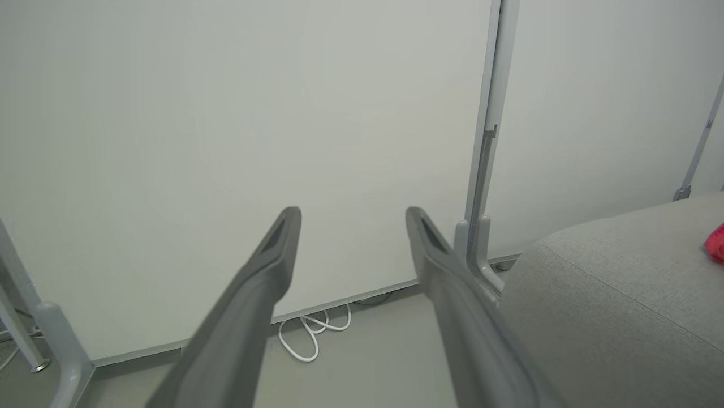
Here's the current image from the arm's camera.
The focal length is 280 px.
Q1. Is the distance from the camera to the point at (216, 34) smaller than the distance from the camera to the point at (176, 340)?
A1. Yep.

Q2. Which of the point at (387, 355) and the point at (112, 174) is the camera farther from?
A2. point at (387, 355)

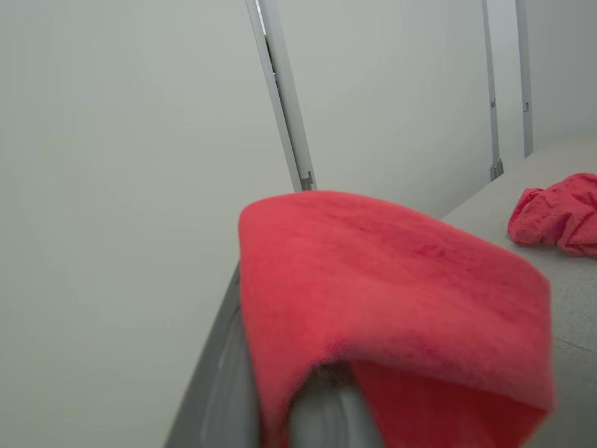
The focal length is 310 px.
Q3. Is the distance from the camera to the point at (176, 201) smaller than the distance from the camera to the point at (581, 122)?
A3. Yep.

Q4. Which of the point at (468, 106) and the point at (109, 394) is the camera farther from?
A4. point at (468, 106)

